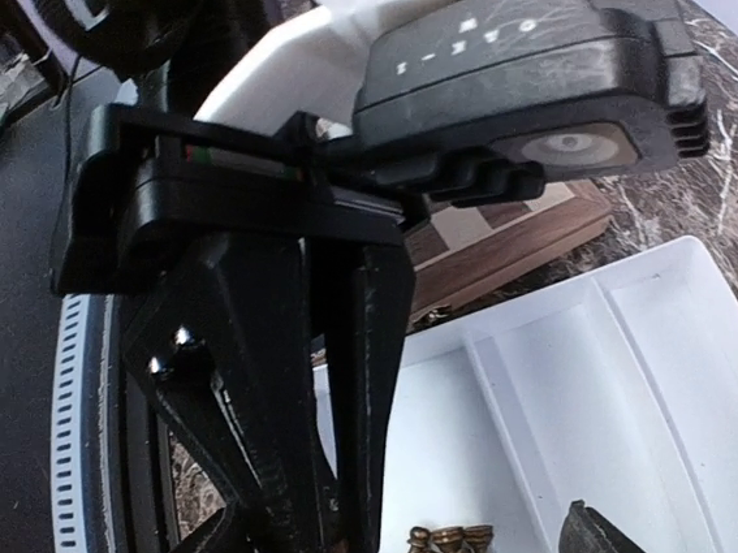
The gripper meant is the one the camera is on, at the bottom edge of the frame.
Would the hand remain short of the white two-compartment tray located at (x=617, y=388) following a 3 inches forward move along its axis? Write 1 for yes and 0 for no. 1
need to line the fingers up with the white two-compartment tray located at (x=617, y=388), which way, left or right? Right
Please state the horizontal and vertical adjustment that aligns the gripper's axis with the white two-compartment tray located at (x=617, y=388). Right 4.9 inches and down 2.3 inches
